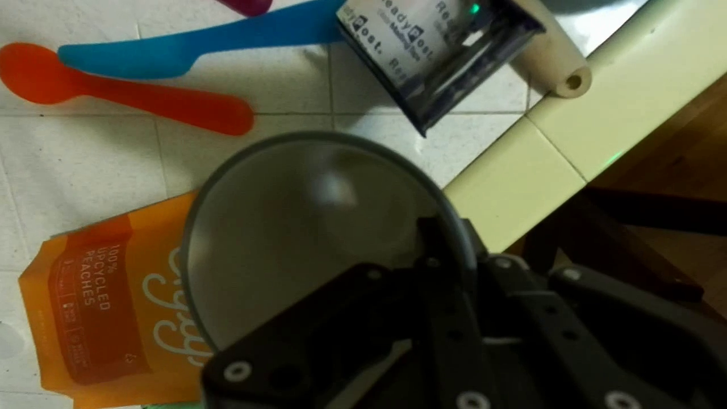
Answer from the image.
[request] What's the camera's distance to the orange spoon @ (159,102) (mm)?
[reply] 241mm
[request] Can you see whether the orange pouch @ (102,306) or point (447,375) is farther from the camera?
[reply] the orange pouch @ (102,306)
[request] Relative to the camera, is the blue utensil @ (187,43) nearer than the tape dispenser @ (414,51)? Yes or no?
[reply] no
[request] Point (1,313): less than 600mm from camera? Yes or no?
[reply] yes
